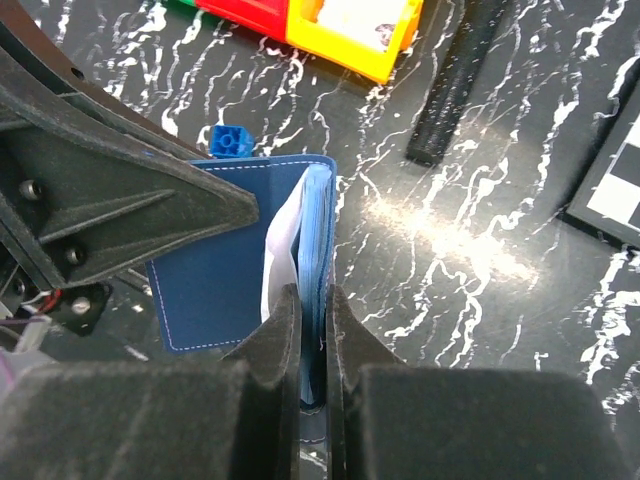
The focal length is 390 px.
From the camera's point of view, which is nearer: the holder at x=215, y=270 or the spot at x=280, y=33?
the holder at x=215, y=270

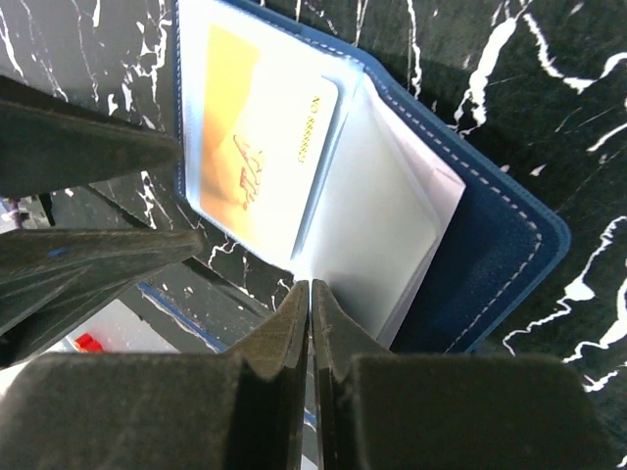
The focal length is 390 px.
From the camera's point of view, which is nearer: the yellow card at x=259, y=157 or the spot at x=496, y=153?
the spot at x=496, y=153

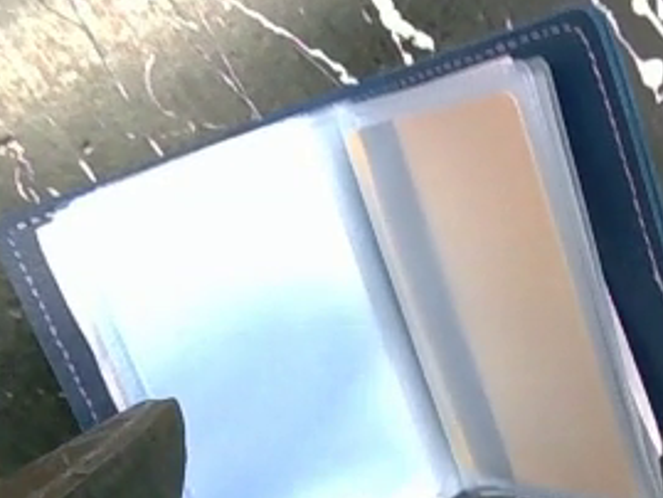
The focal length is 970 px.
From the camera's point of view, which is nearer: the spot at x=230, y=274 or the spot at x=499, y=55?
the spot at x=499, y=55

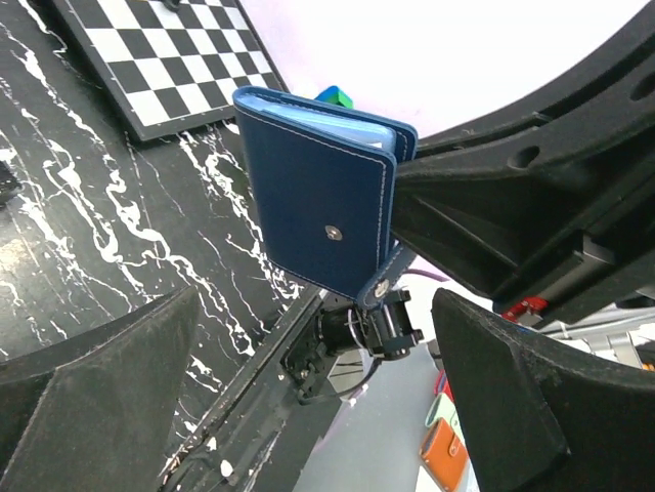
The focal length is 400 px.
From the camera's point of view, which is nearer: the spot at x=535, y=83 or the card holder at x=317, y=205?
the card holder at x=317, y=205

